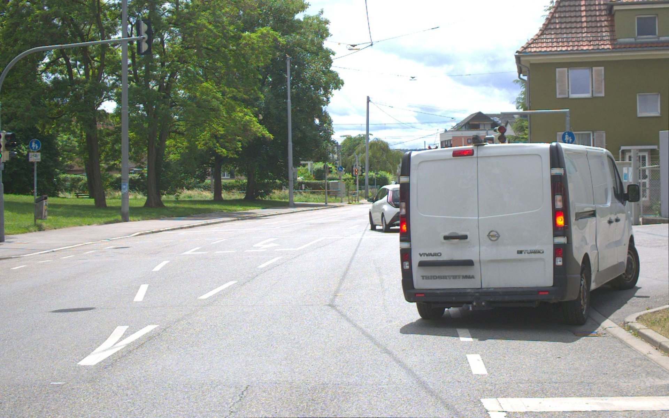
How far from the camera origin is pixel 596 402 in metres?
8.47

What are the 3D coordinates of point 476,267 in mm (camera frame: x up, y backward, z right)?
(-632, -12126, 1470)

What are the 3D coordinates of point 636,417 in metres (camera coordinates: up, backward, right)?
(-1.41, -7.93, 2.02)

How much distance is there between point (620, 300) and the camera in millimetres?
15343

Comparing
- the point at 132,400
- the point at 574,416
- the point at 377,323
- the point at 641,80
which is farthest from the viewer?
the point at 641,80

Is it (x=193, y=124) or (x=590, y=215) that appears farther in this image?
(x=193, y=124)

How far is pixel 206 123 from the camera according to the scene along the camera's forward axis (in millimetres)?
69457

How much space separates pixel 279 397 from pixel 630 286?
823 cm

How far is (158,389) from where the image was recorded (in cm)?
894

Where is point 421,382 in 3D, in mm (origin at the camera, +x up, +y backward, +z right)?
(-1369, -9241, 688)

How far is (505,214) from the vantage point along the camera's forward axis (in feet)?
39.8

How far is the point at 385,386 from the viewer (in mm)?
9244

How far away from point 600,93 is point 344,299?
3767 centimetres

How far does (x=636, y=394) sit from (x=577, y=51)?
142ft

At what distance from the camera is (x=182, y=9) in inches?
2682

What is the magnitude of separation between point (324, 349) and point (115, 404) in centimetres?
305

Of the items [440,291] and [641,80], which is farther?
[641,80]

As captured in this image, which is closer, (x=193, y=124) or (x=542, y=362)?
(x=542, y=362)

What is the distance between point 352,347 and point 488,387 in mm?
2292

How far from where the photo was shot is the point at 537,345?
11.3 metres

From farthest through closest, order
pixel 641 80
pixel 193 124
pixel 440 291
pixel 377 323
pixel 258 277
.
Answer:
pixel 193 124 > pixel 641 80 > pixel 258 277 > pixel 377 323 > pixel 440 291

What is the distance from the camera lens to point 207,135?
221 ft

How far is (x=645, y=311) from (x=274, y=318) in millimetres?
4284
